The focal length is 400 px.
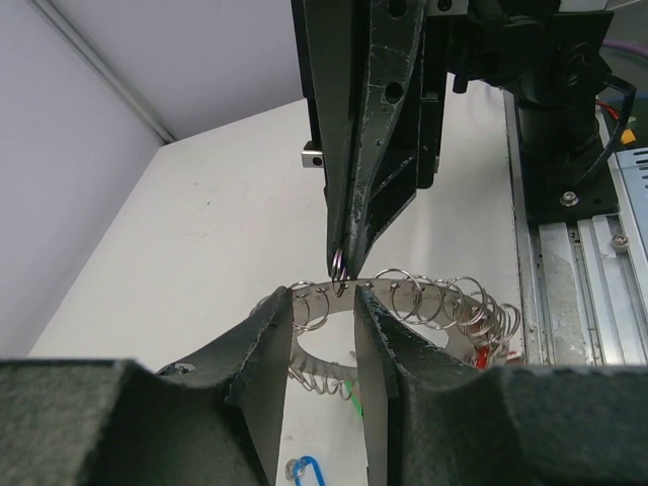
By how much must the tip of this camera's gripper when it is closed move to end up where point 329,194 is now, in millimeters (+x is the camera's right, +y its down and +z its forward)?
(2, -40, 22)

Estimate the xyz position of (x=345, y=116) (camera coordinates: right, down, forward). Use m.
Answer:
(0.009, -0.056, 0.171)

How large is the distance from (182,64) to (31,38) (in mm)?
250

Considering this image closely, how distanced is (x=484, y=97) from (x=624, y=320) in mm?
313

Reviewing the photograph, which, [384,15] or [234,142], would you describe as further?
[234,142]

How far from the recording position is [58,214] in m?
0.693

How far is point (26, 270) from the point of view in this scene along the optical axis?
63.8 cm

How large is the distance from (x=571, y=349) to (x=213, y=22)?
28.14 inches

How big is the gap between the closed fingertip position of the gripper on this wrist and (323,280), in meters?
0.280

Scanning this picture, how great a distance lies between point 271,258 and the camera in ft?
1.601

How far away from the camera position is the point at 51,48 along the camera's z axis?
2.352 feet

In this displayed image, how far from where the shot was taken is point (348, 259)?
0.167m

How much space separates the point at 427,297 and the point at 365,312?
5.7 centimetres

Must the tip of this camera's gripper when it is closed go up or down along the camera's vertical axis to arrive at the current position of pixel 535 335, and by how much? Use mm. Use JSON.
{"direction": "down", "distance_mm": 50}

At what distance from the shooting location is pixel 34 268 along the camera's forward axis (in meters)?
0.649

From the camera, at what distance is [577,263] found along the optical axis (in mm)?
322

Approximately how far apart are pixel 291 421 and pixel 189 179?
0.503 metres

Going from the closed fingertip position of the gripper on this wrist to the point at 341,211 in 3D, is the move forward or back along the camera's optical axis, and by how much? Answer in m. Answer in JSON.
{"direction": "forward", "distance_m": 0.020}

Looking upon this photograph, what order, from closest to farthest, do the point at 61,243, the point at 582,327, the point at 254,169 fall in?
the point at 582,327 < the point at 254,169 < the point at 61,243

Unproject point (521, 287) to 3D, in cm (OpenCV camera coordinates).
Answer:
(16.5, 3.3, 33.0)

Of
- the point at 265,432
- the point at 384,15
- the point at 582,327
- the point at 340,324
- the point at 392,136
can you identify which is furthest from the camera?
the point at 340,324

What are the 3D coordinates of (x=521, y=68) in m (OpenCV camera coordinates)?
(0.136, -0.123, 0.270)

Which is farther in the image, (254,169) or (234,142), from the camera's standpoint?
(234,142)

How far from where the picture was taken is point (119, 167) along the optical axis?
0.812m

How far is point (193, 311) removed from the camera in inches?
19.45

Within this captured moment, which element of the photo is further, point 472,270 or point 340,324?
point 340,324

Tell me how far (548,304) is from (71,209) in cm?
76.1
